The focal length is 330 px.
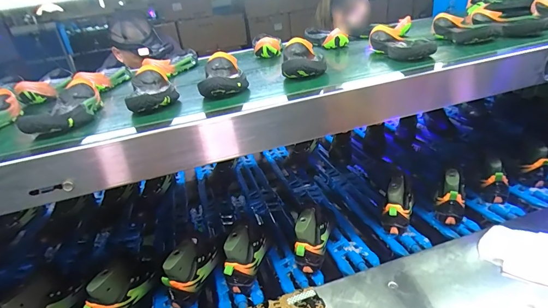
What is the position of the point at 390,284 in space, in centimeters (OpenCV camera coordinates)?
(23.0, 25.8, 64.2)

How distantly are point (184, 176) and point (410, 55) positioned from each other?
2.868 ft

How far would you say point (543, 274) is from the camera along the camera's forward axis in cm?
61.3

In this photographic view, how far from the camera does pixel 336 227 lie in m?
0.851

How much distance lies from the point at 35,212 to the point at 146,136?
2.710 feet

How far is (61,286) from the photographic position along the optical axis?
69.1 centimetres

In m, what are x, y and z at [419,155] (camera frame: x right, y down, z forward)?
(0.552, 0.007, 1.234)

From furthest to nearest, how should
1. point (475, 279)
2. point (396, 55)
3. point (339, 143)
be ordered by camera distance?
point (339, 143) → point (396, 55) → point (475, 279)

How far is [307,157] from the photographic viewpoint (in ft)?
3.877

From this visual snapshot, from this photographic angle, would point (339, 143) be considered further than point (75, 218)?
Yes

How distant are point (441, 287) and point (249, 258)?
1.264 ft

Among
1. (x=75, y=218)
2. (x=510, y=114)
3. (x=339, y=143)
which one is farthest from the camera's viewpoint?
(x=510, y=114)

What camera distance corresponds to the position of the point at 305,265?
0.714 m

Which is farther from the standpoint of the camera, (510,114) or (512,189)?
(510,114)

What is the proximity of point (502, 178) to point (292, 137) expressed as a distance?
597 mm

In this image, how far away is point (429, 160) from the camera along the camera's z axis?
124.0 cm

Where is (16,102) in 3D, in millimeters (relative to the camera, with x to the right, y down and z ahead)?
(-551, -109, 695)

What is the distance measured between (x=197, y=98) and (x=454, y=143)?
1.169 m

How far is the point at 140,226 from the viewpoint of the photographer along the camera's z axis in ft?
3.347

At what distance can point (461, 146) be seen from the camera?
1.399 m

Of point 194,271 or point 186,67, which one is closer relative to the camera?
point 194,271

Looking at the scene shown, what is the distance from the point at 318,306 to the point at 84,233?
0.821 metres

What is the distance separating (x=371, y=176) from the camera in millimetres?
1229
